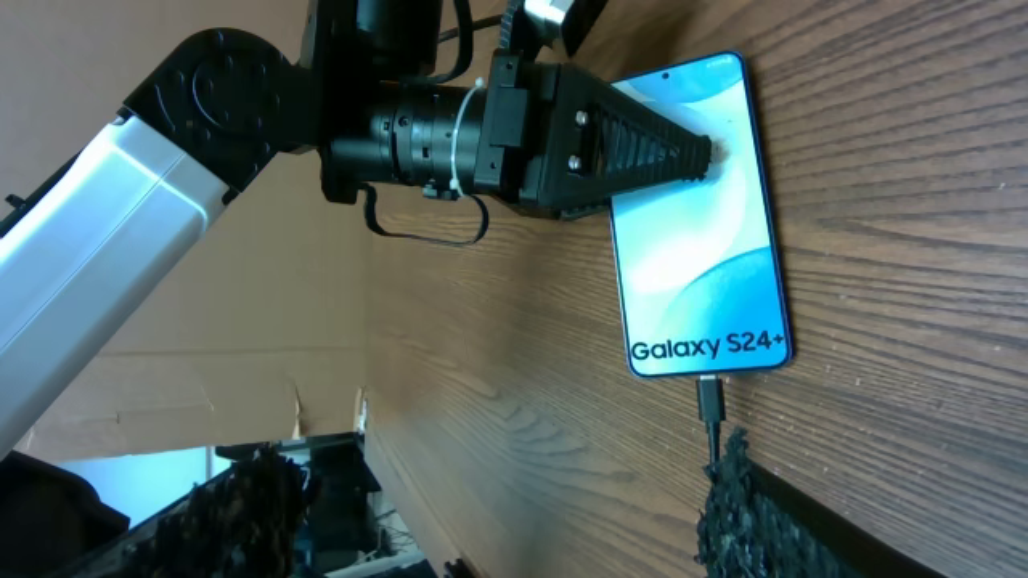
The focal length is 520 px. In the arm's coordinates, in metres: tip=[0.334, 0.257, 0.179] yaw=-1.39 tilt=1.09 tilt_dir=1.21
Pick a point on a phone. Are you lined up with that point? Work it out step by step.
Phone: at (704, 313)
Spot straight below the gripper: (943, 394)
Offset right in the picture ≈ -0.088 m
Offset up in the picture ≈ 0.029 m
Picture right, in the arm's axes = (cos(yaw), sin(yaw)) = (cos(-1.39), sin(-1.39)) = (0.180, -0.984)
Picture up, in the arm's axes = (-sin(yaw), cos(yaw)) = (0.984, 0.180)
Move = offset right * picture right + offset up * picture up = -0.088 * (0.180, -0.984) + 0.029 * (0.984, 0.180) = (0.013, 0.092) m
Goal = tip + move = (0.334, 0.257) + (0.013, 0.092) = (0.347, 0.349) m
Distance to move = sqrt(0.013^2 + 0.092^2) = 0.093 m
Lined up (within 0.02 m)? 0.093 >= 0.02, so no
